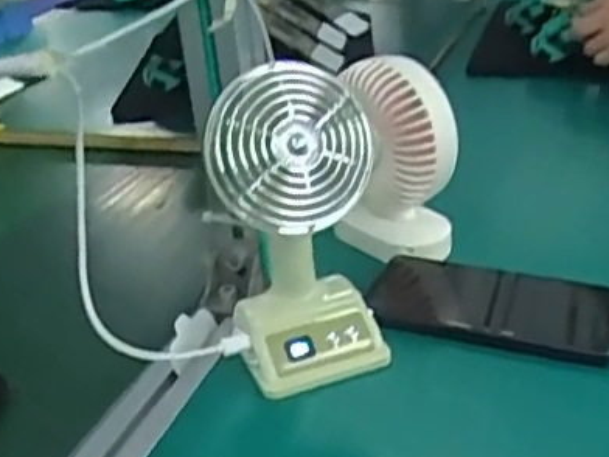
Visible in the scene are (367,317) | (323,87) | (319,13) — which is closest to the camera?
(323,87)

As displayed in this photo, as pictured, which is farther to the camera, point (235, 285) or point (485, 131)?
point (485, 131)

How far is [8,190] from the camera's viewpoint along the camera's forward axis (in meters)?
1.00

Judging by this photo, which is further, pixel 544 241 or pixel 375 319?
pixel 544 241

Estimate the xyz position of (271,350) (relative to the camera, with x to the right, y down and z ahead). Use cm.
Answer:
(-2.0, 7.3, 51.7)

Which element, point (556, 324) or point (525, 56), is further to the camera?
point (525, 56)

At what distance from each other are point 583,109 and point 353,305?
1.932ft

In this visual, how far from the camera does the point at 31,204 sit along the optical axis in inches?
39.59

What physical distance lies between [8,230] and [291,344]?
0.62 metres

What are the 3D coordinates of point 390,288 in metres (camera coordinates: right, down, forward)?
(0.065, 0.045, 0.655)

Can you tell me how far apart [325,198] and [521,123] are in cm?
64.2

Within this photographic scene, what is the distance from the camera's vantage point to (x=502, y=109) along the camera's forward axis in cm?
105.9

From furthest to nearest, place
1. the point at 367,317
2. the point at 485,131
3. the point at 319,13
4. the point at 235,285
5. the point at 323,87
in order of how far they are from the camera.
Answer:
1. the point at 319,13
2. the point at 485,131
3. the point at 235,285
4. the point at 367,317
5. the point at 323,87

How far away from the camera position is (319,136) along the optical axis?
1.545 ft

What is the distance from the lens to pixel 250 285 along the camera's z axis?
24.31 inches

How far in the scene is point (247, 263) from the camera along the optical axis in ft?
2.01

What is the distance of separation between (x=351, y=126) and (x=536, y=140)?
61.5 centimetres

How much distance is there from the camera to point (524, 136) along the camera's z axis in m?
1.04

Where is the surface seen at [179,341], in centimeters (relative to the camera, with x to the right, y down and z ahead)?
(-8.0, 7.2, 55.6)

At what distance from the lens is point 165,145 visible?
909mm

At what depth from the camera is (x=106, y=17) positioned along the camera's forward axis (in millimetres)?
1591

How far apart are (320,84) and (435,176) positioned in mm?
160

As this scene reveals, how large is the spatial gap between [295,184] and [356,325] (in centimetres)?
11.3
